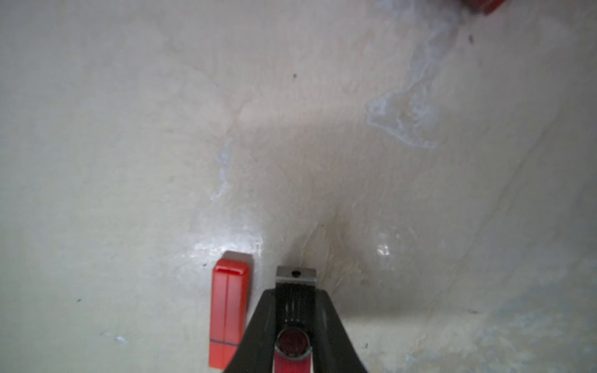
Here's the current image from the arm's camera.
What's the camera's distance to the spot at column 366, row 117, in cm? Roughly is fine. 9
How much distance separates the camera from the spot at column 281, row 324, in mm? 80
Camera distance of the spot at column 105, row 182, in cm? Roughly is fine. 11
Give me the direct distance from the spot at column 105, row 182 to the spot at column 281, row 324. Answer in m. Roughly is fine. 0.11
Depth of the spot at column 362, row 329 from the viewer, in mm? 108
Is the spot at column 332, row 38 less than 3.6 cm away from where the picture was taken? No
